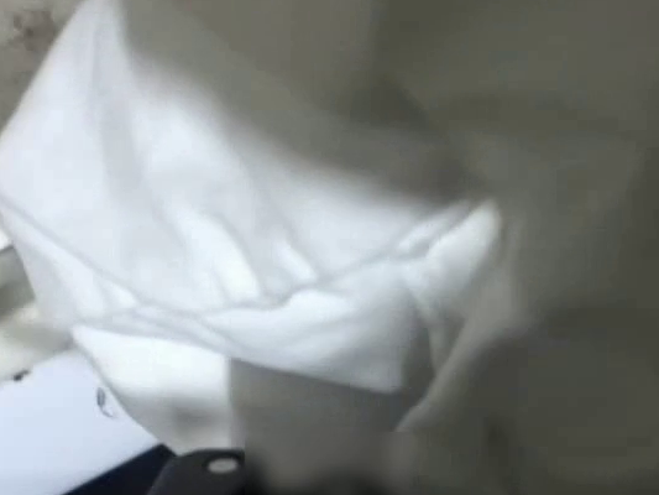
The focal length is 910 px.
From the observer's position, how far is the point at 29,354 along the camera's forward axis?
0.865 feet

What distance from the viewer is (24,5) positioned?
61.7 cm

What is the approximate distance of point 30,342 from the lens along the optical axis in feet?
0.863

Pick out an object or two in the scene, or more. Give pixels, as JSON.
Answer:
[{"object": "white fabric", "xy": [195, 233]}]

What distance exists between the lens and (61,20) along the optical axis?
62.7 centimetres
